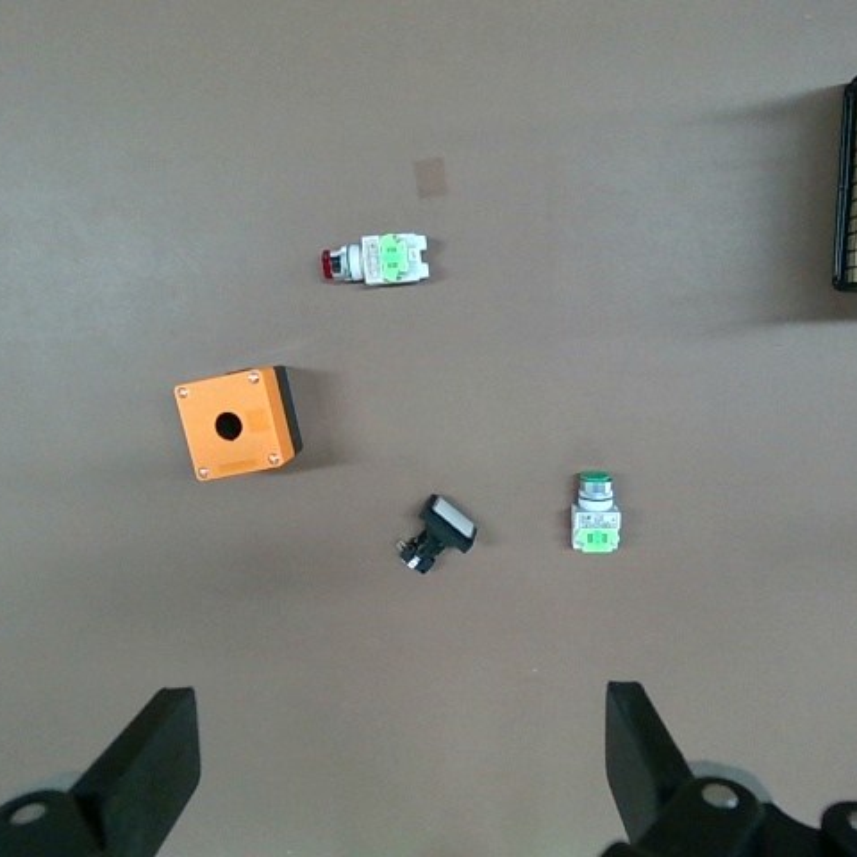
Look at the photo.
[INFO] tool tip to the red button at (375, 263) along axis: 391 mm
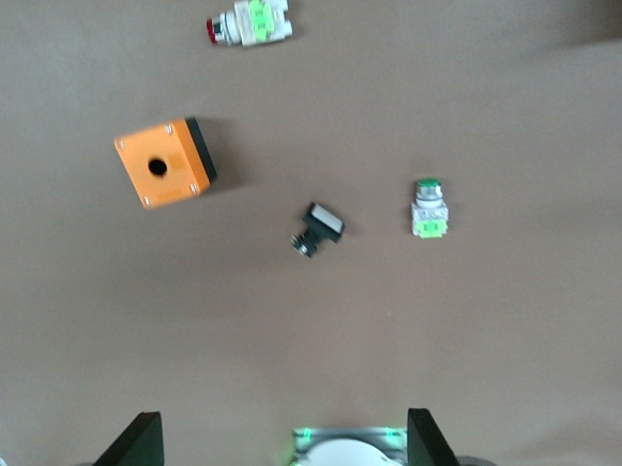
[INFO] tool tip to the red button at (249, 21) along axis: 262 mm
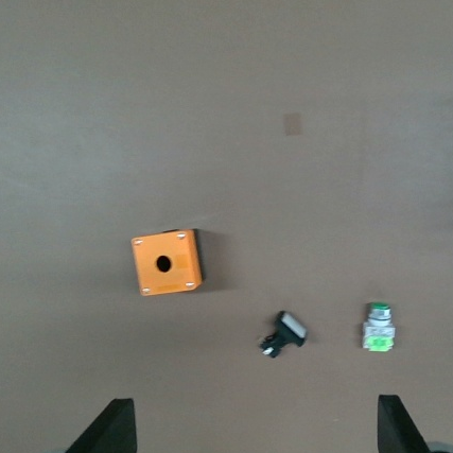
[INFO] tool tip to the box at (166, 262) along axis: 366 mm
